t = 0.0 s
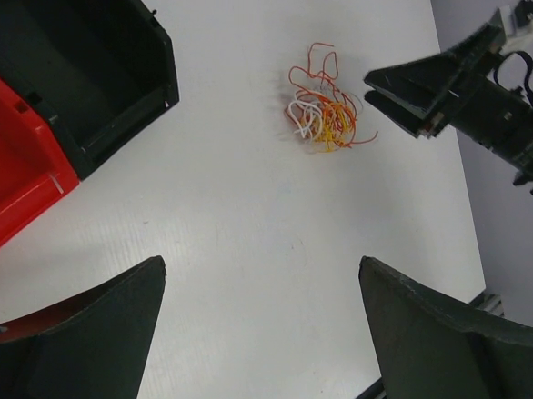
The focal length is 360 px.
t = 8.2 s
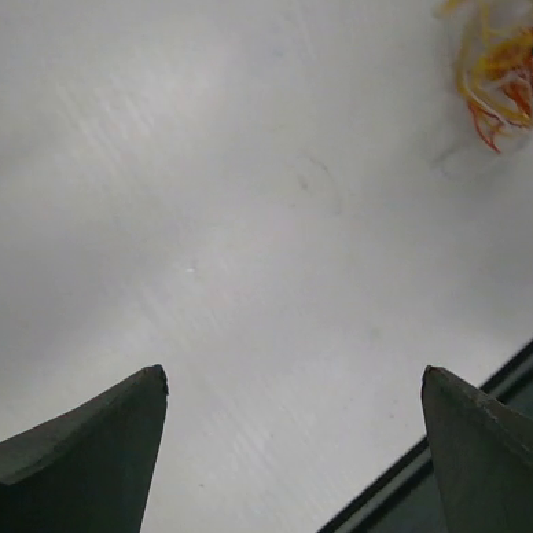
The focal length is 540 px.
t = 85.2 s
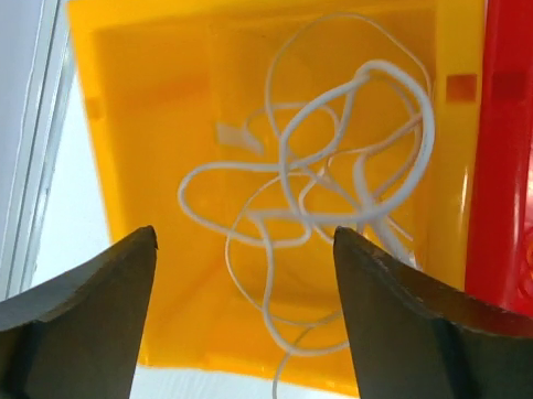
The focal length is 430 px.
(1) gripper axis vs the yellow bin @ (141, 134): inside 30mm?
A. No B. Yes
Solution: A.
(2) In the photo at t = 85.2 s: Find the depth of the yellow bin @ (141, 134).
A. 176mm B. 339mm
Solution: A.
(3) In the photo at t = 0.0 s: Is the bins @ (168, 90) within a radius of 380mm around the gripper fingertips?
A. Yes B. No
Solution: A.
